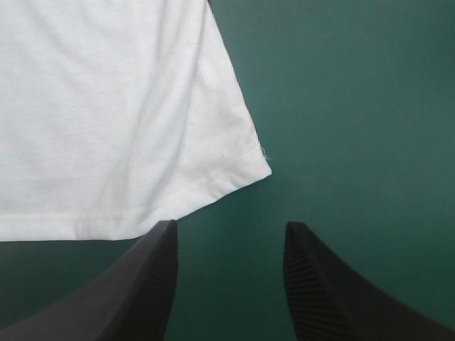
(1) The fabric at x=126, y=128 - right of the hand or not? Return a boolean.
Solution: false
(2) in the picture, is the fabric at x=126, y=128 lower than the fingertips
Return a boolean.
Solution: false
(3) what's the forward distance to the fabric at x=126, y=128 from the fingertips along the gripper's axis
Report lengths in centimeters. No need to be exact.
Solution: 15 cm
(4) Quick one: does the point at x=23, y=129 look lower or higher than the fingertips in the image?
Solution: higher
